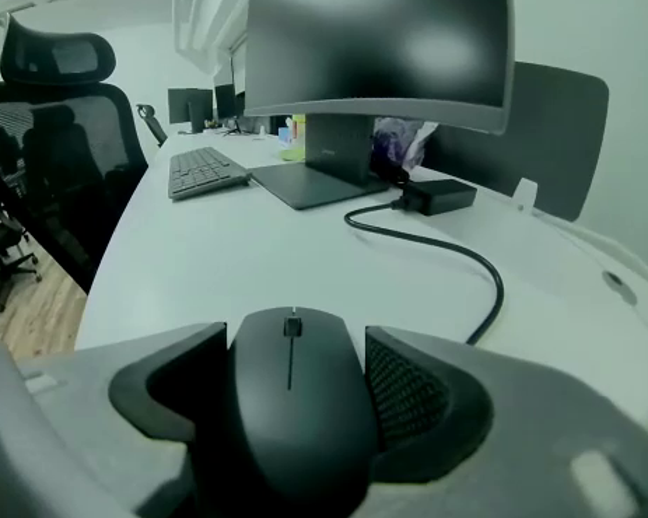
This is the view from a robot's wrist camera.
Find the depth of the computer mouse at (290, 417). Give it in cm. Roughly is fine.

Approximately 6cm

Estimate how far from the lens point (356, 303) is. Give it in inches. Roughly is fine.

Approximately 6in

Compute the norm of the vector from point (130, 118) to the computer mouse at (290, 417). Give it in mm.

Approximately 811mm

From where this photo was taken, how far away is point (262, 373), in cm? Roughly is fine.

Approximately 8cm

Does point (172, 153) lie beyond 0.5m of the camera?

Yes

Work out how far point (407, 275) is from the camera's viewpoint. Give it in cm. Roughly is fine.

Approximately 18cm

